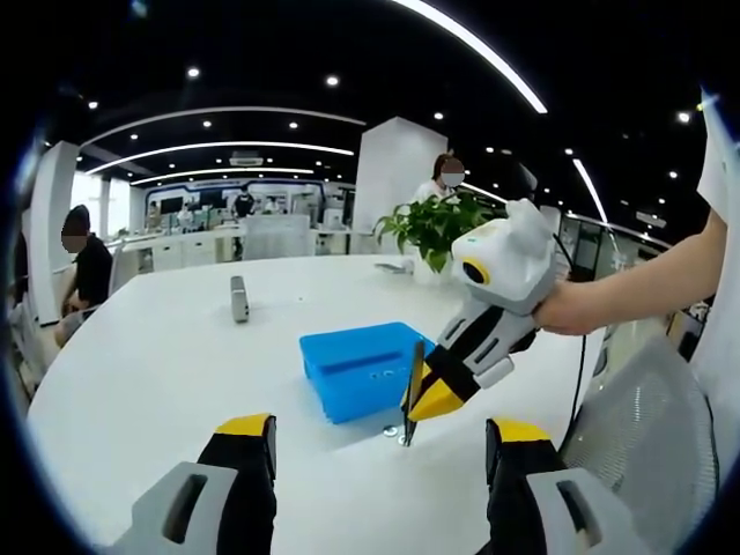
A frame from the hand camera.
- Compared with the surface at (x=272, y=201), is the surface at (x=186, y=302) closer to the camera?
- yes
- Tell me the distance from the camera to the surface at (x=502, y=360).
- roughly 16.7cm
- how far is the surface at (x=208, y=352) from the surface at (x=186, y=302) in real life
- roughly 28.1cm
- Please compute the straight-line distance between the surface at (x=272, y=201) and the surface at (x=458, y=472).
- roughly 526.0cm
- Pick the farther one: the surface at (x=384, y=482) or the surface at (x=208, y=352).
- the surface at (x=208, y=352)
- Say which is more distant from the camera: the surface at (x=405, y=127) or the surface at (x=458, y=472).
- the surface at (x=405, y=127)
- dist the surface at (x=502, y=360) to the surface at (x=405, y=127)?
- roughly 333.5cm
